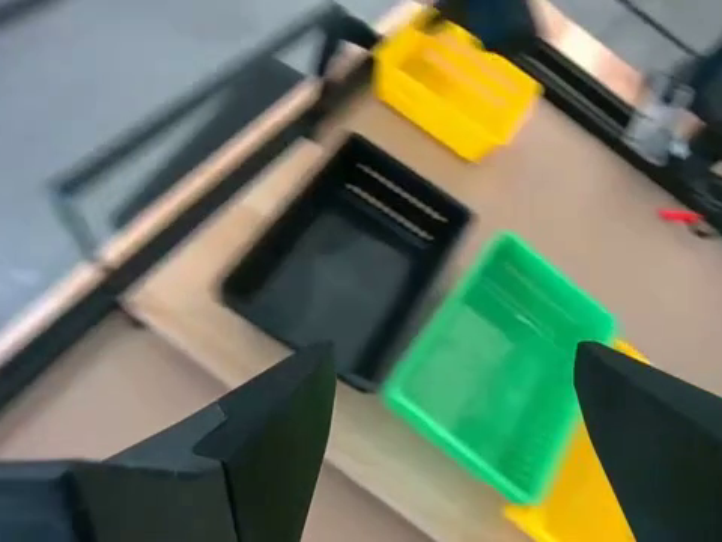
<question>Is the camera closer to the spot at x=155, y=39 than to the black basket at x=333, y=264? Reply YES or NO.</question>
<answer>NO</answer>
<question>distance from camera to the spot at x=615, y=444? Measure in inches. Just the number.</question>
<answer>3.3</answer>
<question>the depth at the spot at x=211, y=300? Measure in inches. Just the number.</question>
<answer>13.8</answer>
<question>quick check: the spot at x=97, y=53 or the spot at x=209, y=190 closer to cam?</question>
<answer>spot at x=209, y=190</answer>
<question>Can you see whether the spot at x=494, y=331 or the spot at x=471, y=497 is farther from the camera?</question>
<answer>spot at x=494, y=331</answer>
